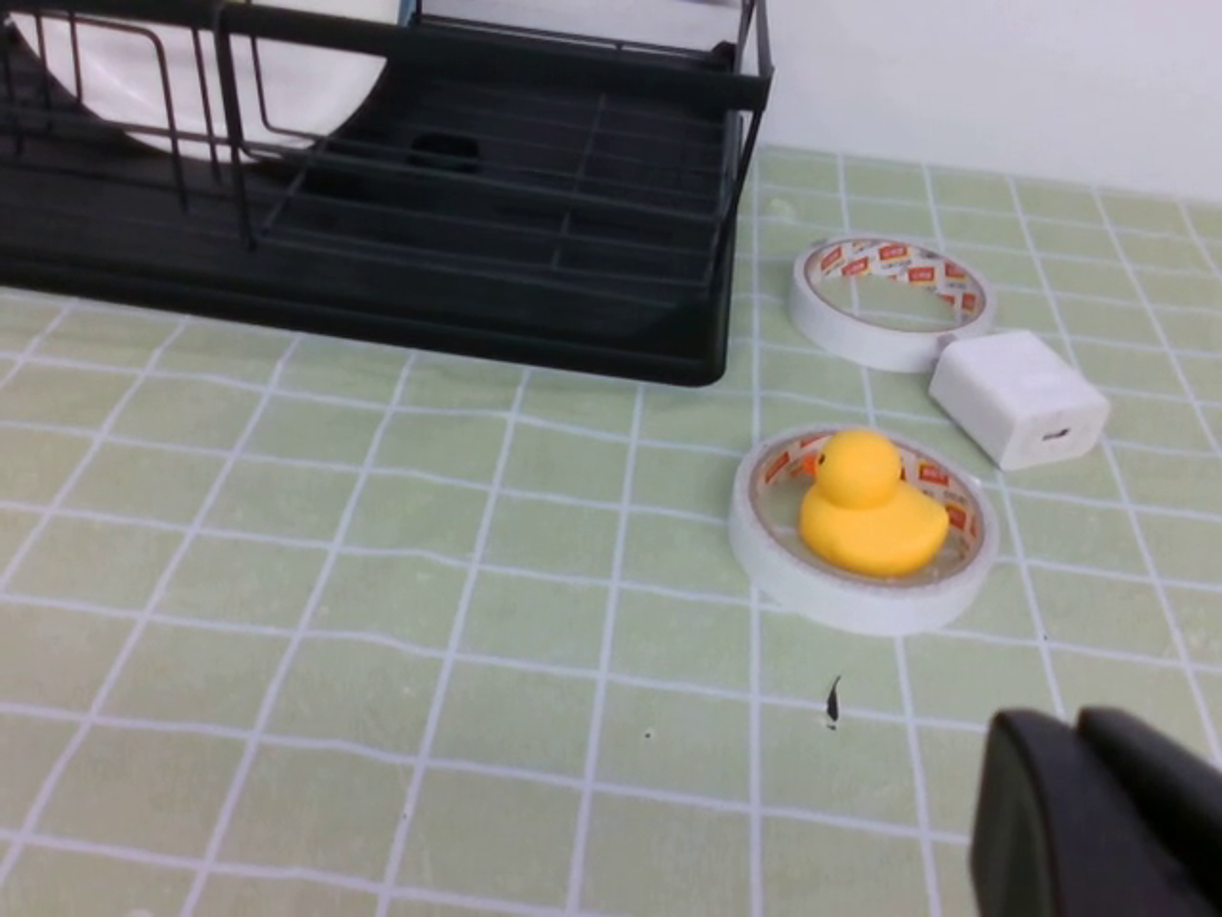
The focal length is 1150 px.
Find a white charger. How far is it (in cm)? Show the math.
Location: (1018, 398)
Edges: (959, 339), (1078, 458)
Span in the image = √((1078 − 959)² + (458 − 339)²) = 168 px
True span ≈ 6.8 cm
Distance = focal length × true span ÷ span in the image = 1150 × 6.8 ÷ 168 = 46.5 cm
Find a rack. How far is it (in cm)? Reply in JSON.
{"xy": [478, 213], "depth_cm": 52.8}
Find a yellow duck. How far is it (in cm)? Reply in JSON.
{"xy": [869, 507], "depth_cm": 40.6}
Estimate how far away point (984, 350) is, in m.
0.48
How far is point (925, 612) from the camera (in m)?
0.39
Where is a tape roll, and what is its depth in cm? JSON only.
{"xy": [888, 297], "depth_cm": 56.3}
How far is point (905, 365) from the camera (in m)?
0.51
